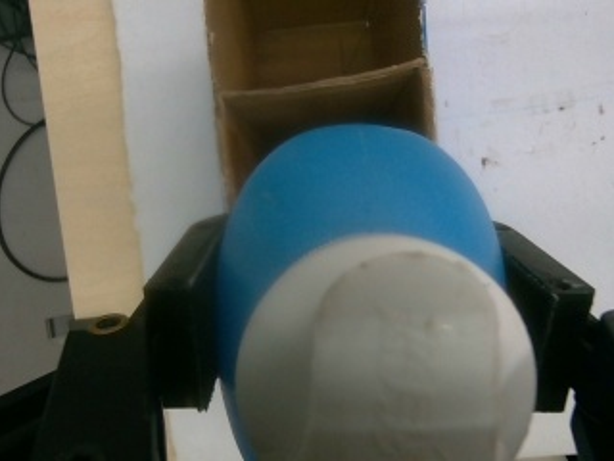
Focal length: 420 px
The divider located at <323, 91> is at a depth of 20 cm.
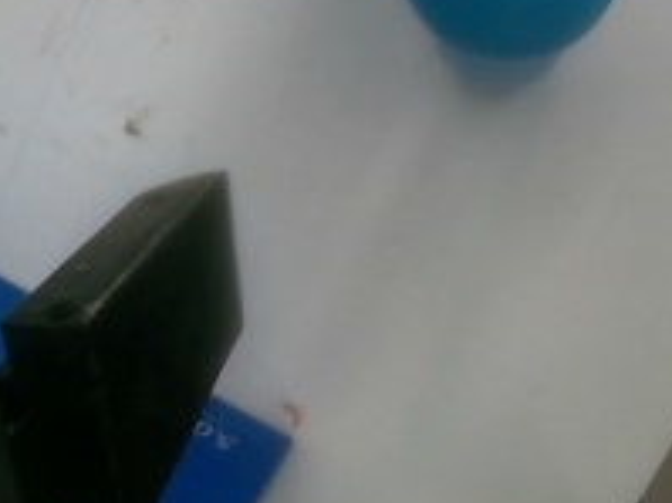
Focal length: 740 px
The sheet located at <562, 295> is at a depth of 29 cm.
